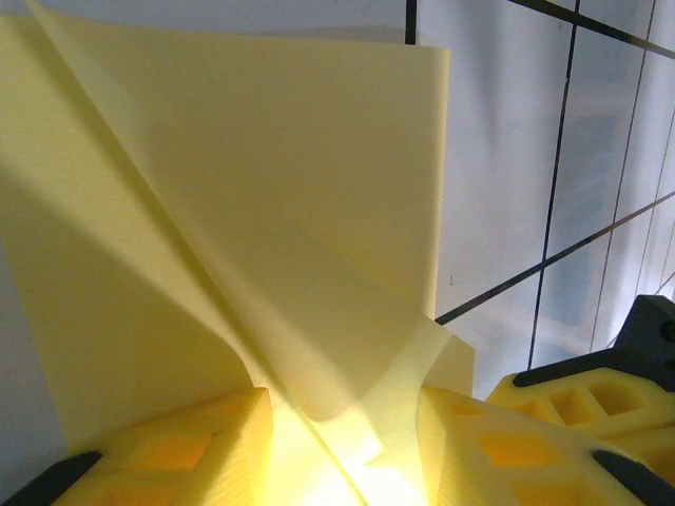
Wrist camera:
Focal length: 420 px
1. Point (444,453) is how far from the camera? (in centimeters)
7.3cm.
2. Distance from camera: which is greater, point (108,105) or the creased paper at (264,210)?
The creased paper at (264,210).
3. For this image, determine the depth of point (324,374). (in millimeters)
101mm.
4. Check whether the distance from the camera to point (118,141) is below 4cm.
No.
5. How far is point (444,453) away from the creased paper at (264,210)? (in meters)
0.056m.
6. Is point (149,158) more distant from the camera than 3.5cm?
Yes.
